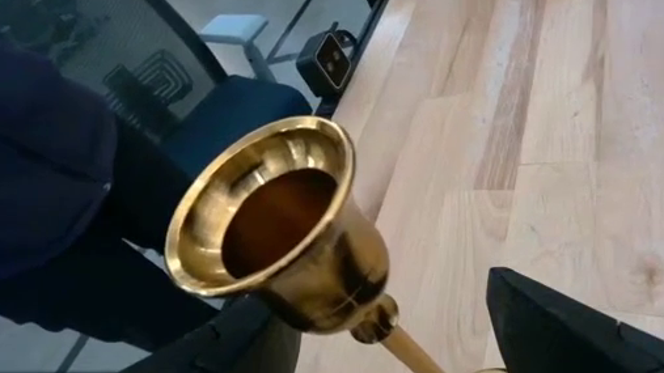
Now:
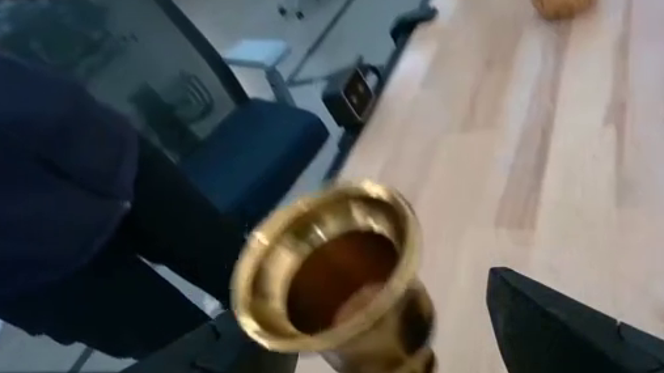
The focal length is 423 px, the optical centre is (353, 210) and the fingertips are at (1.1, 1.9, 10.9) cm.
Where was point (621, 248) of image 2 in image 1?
[601, 204]
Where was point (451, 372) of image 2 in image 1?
[429, 336]
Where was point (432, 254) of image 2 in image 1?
[413, 221]
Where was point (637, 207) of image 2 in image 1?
[616, 162]
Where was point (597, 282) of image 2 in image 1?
[578, 239]
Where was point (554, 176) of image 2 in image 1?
[533, 135]
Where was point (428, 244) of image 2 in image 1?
[408, 210]
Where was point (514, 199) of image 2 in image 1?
[493, 161]
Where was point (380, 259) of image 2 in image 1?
[318, 197]
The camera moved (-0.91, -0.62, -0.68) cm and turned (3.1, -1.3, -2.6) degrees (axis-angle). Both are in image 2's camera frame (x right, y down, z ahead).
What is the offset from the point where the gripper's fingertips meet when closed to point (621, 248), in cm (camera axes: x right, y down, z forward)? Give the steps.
In image 1: (601, 204)
Lens distortion: small
Without the rotation = (601, 204) rotated by (-3.1, 1.3, 2.6) degrees = (614, 239)
Parallax in y = 239 - 248 = -9 px, too small to triangulate
Depth ≈ 24.5 cm
Right of the camera ≈ 15.7 cm
Down from the camera ≈ 2.2 cm
From the fingertips = (right, down, depth) - fingertips = (15.7, 2.2, 24.5) - (1.1, 1.9, 10.9) = (14.6, 0.3, 13.6) cm
Would the fingertips close on that exact spot? no
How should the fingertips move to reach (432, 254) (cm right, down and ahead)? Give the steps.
In image 1: (413, 221)
Lens distortion: small, but the shift is too small to rely on once the turn is undone
Depth ≈ 30.4 cm
Right of the camera = (x - centre x) · depth / focal length = (432 - 353) · 30.4 / 423 = 5.7 cm
Down from the camera = (y - centre y) · depth / focal length = (254 - 210) · 30.4 / 423 = 3.2 cm
From the fingertips = (right, down, depth) - fingertips = (5.7, 3.2, 30.4) - (1.1, 1.9, 10.9) = (4.6, 1.3, 19.5) cm
Would the fingertips close on that exact spot? no
